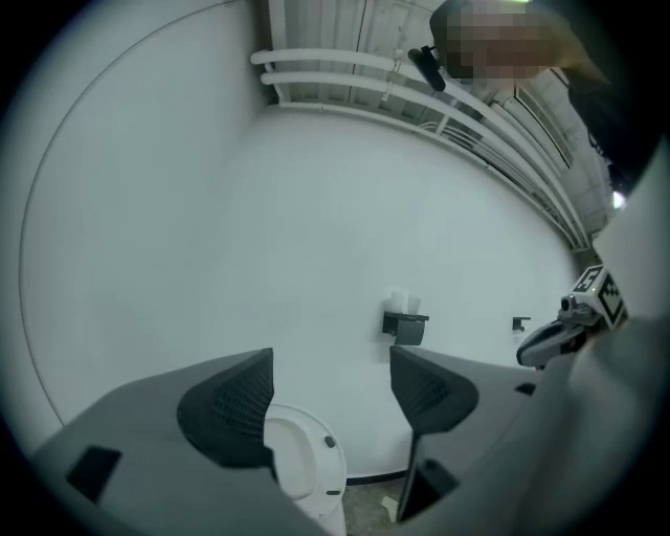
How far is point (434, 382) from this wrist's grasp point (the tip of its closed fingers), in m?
0.071

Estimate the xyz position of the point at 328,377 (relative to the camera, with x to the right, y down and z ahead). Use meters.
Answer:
(-0.031, 0.492, 0.637)

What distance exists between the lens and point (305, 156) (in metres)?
0.900

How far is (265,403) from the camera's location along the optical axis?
0.216ft

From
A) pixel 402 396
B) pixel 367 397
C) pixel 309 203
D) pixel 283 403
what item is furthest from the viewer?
pixel 309 203

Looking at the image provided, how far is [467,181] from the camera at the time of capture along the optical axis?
3.396ft

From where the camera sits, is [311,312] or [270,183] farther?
[270,183]

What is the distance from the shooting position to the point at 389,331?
65.6cm

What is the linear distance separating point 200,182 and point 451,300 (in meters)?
1.573

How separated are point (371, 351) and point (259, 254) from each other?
2.335 ft

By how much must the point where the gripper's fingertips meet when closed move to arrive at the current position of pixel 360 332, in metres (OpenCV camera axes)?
(0.111, 0.239, 0.589)

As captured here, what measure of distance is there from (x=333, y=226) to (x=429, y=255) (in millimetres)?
569

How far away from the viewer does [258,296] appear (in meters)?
0.689

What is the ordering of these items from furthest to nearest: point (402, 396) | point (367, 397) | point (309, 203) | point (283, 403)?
point (309, 203) > point (367, 397) > point (283, 403) > point (402, 396)

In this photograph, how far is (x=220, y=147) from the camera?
718 millimetres

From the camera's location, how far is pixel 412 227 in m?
0.850

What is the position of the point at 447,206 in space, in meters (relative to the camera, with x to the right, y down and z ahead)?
(0.787, -0.441, 0.926)

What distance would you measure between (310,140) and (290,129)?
238 millimetres

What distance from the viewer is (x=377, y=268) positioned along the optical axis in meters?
0.774

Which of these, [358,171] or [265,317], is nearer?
[265,317]

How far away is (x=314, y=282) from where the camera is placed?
73.0cm

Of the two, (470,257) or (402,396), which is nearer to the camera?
(402,396)

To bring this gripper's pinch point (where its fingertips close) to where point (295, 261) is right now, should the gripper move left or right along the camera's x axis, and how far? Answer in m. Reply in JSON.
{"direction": "left", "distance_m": 0.196}

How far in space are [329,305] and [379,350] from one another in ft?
1.066

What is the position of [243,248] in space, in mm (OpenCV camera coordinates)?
(-464, -107, 731)

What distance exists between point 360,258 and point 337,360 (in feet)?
1.644

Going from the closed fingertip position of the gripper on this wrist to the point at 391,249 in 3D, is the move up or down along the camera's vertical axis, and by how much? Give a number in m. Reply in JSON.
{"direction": "up", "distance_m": 0.159}
